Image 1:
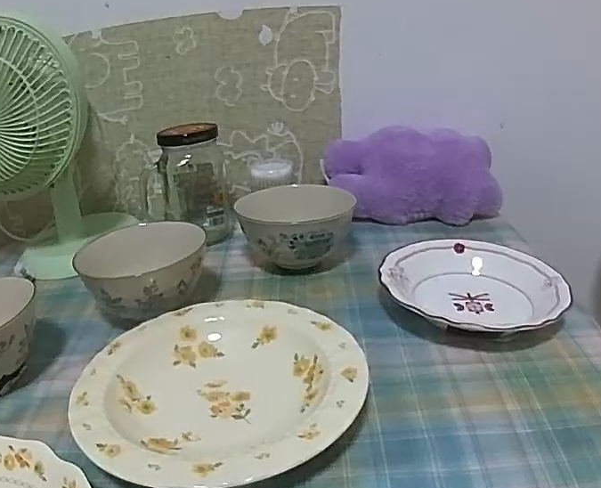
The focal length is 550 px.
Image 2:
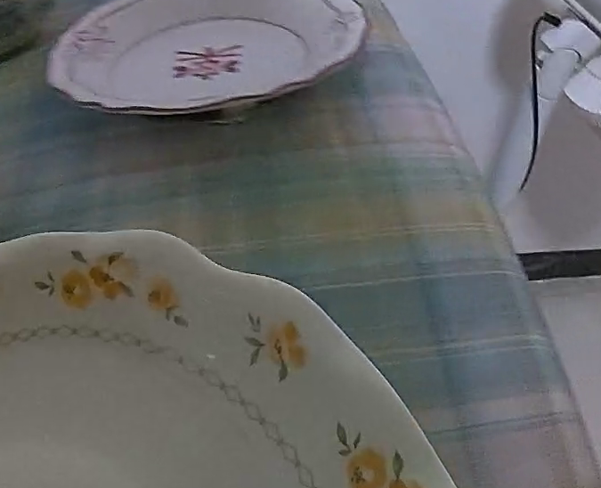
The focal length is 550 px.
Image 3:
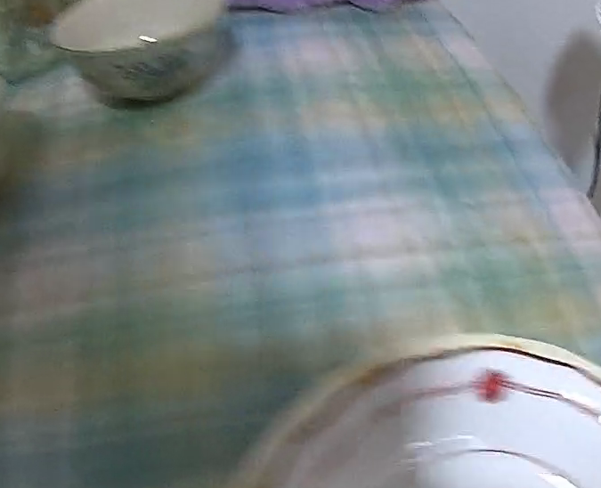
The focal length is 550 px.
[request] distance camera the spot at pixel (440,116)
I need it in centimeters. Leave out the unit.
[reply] 37.7
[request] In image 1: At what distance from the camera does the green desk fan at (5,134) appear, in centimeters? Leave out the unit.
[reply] 50.0
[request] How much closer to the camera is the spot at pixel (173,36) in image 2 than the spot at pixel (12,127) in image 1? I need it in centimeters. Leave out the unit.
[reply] 16.8
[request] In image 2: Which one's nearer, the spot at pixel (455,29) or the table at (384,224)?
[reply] table at (384,224)
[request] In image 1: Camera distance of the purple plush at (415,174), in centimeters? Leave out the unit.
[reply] 66.6
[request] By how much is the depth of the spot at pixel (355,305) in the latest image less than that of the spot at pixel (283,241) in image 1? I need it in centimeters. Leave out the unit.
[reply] 25.4
